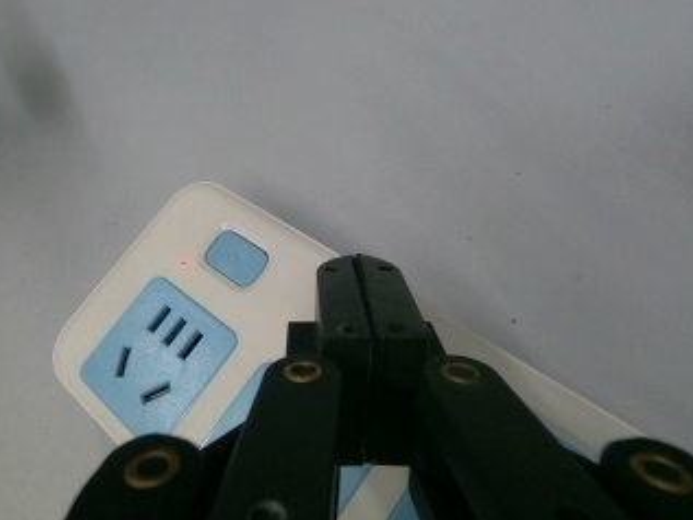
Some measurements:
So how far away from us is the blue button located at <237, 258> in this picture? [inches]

Looks like 5.0in.

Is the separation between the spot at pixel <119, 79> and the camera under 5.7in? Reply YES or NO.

NO

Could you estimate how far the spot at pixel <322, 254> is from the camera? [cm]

Roughly 12.2cm from the viewpoint.

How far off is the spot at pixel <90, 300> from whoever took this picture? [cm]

Maybe 13.0cm.

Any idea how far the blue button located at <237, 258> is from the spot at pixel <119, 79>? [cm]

About 14.1cm.

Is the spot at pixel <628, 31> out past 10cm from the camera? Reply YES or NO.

YES

